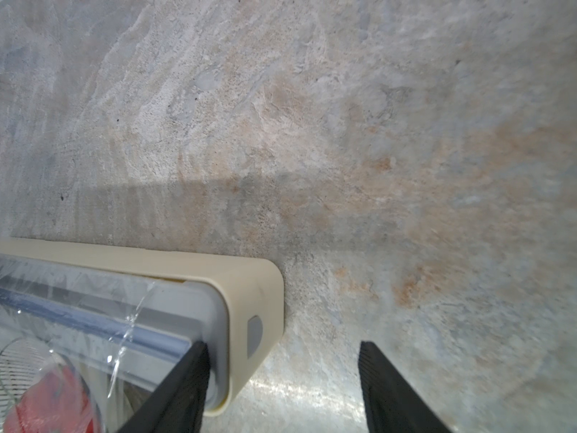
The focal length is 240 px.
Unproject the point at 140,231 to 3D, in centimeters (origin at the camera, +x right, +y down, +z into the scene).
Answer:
(-12.2, 1.2, 20.2)

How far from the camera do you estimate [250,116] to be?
0.16 metres

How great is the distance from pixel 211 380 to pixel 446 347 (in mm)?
112

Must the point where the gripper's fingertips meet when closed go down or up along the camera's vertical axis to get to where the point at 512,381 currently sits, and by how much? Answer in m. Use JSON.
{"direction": "down", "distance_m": 0.020}

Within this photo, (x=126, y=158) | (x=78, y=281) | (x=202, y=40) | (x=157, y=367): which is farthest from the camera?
(x=126, y=158)

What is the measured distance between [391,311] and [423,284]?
21mm

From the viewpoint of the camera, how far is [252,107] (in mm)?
163

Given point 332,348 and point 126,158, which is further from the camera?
point 126,158

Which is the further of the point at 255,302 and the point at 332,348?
the point at 332,348

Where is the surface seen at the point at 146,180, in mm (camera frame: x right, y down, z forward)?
(-116, -27, 200)

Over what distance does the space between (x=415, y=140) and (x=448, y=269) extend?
0.207ft

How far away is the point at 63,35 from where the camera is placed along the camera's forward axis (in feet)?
0.81

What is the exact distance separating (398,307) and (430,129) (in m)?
0.09

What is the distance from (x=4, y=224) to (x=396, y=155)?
428 millimetres

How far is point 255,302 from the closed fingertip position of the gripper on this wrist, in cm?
3.1

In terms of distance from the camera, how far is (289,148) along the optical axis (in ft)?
0.50

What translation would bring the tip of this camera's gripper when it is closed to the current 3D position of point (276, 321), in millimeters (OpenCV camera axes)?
(-8, 6, 44)

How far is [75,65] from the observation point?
0.24 meters

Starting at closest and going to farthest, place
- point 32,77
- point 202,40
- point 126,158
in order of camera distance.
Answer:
point 202,40, point 126,158, point 32,77

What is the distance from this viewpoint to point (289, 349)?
15.2cm

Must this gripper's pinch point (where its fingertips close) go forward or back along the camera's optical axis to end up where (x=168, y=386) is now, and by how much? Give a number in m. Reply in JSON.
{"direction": "back", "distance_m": 0.026}

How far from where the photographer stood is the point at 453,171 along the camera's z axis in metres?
0.12

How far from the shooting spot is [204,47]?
0.586ft

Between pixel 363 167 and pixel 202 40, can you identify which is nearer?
pixel 363 167

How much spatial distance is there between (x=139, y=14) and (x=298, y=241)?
0.733ft

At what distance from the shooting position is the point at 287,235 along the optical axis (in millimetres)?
153

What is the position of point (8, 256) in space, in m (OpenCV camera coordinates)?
(-0.193, 0.026, 0.168)
